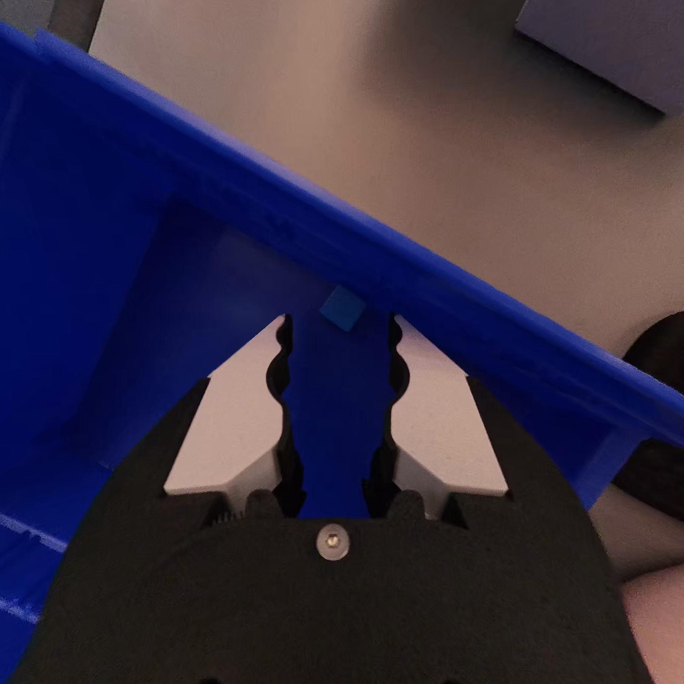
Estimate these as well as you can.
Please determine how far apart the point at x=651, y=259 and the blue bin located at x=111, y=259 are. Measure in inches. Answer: I'd say 12.5 inches.
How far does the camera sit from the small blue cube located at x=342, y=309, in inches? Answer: The depth is 6.3 inches.
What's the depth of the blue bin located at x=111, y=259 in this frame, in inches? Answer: Roughly 6.3 inches from the viewpoint.
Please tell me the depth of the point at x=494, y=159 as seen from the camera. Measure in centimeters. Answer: 16.8 centimeters from the camera.
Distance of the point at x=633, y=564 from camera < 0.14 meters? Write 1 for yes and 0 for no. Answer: 0
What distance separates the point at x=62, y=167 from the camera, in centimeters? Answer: 11.8 centimeters.
